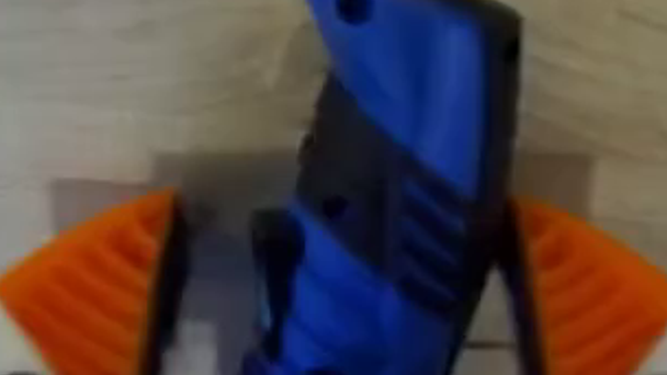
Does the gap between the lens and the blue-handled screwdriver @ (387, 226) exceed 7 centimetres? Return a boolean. True
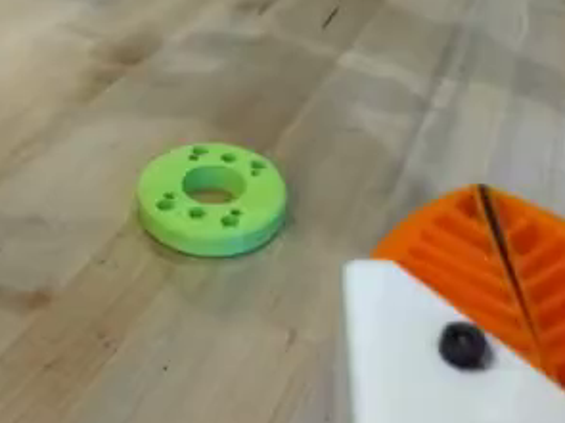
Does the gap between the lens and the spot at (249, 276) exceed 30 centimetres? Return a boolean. True
